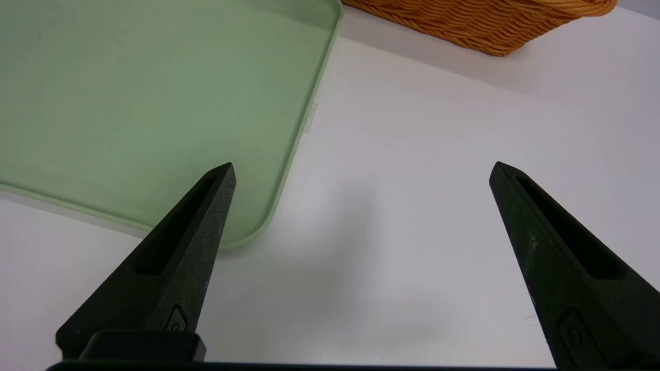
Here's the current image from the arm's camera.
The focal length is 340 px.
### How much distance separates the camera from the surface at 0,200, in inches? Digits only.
8.2

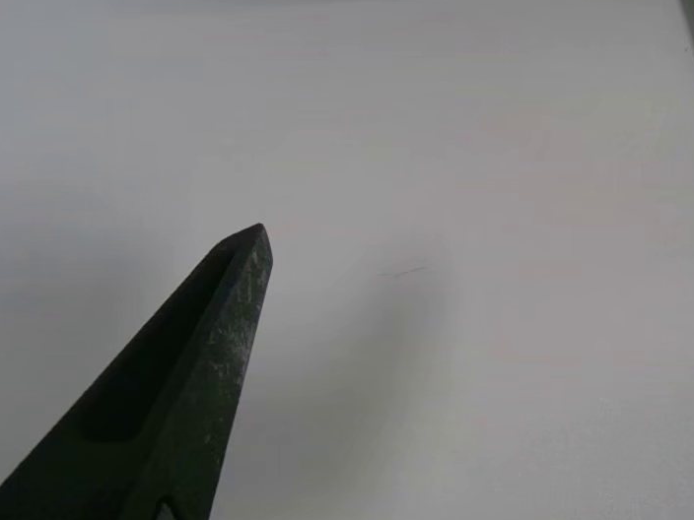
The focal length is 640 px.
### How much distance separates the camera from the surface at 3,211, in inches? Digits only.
10.7

